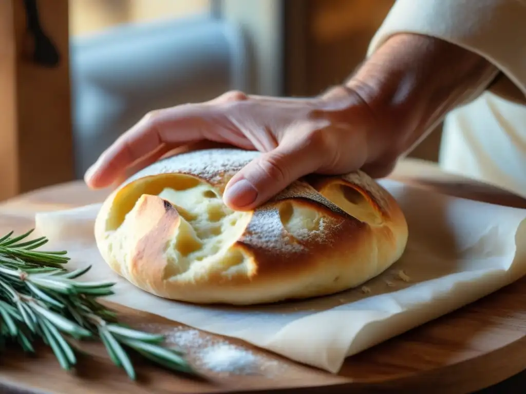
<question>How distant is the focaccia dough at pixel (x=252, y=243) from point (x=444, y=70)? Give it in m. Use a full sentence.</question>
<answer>The vector from point (x=444, y=70) to the focaccia dough at pixel (x=252, y=243) has a length of 0.225m.</answer>
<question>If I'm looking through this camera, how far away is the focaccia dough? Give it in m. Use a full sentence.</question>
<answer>The focaccia dough appears at a camera distance of 0.527m.</answer>
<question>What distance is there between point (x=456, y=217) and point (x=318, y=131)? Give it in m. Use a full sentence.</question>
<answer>The real-world distance between point (x=456, y=217) and point (x=318, y=131) is approximately 0.112m.</answer>
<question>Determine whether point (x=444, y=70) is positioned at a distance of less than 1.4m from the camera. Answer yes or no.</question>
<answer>yes</answer>
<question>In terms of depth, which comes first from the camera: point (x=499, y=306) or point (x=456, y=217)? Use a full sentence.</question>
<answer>Comparing how far point (x=499, y=306) and point (x=456, y=217) are from the camera, the nearer is point (x=499, y=306).</answer>
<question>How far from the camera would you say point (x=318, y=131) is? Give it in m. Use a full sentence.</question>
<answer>Point (x=318, y=131) lies at roughly 0.601m from the camera.</answer>
